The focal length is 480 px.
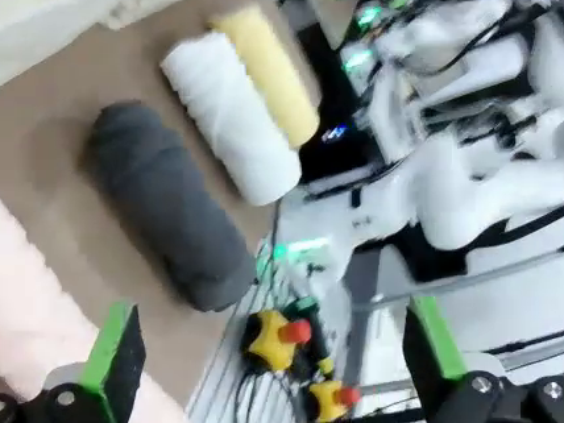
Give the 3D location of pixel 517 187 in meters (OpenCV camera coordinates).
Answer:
(0.420, -0.037, 0.782)

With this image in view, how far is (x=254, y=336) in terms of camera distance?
774 millimetres

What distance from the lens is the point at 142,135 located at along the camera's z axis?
1.173ft

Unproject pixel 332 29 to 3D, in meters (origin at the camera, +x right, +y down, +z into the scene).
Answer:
(0.208, -0.727, 1.817)

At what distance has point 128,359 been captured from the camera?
12.8 centimetres

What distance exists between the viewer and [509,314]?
106.64 inches

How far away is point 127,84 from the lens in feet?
1.48

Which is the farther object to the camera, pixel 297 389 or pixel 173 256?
pixel 297 389

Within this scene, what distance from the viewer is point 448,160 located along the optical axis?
2.731ft

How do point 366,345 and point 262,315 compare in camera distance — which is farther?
point 366,345

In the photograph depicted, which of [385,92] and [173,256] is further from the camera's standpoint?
[385,92]

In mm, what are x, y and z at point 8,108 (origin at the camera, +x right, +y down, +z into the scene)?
(-207, -75, 315)

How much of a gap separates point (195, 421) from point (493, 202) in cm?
60.5

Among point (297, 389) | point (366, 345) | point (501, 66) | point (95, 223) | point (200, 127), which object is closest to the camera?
point (95, 223)

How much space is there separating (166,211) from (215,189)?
0.561 ft

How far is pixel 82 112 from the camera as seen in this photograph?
38.6cm

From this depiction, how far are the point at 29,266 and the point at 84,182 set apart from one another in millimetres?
148

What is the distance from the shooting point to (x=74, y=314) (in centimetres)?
25.4

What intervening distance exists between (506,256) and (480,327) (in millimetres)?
600

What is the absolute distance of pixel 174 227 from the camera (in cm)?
38.7

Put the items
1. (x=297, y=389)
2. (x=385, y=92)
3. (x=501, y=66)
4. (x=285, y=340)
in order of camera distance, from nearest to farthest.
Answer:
(x=285, y=340), (x=297, y=389), (x=385, y=92), (x=501, y=66)

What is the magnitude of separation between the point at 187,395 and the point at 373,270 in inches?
96.19

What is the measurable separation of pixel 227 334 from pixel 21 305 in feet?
1.76
